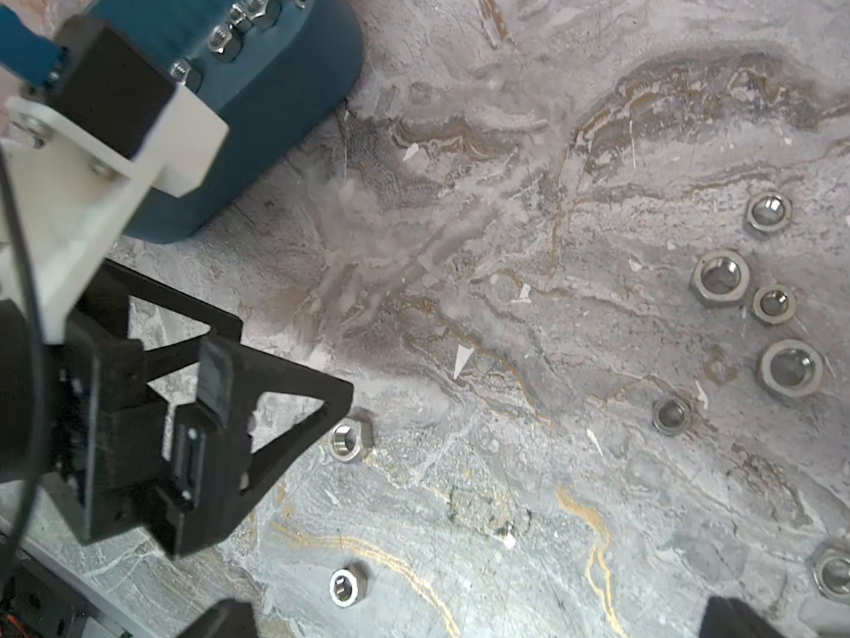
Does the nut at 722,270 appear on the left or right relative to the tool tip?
Right for the nut at 722,270.
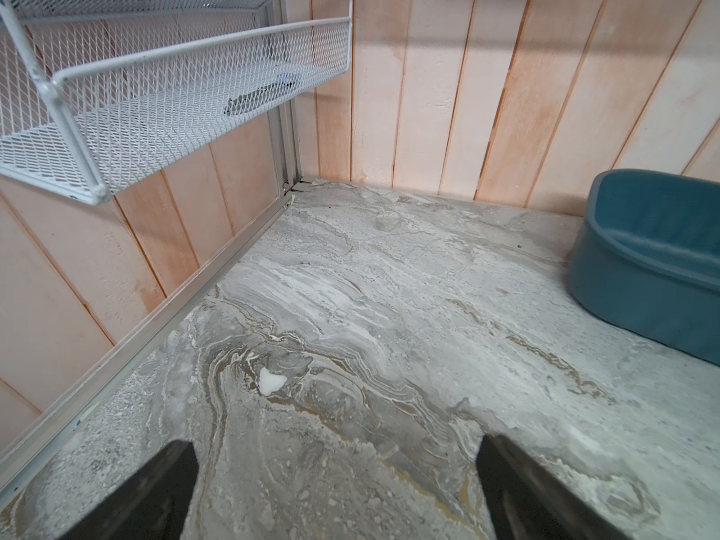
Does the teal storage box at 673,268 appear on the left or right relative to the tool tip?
Right for the teal storage box at 673,268.
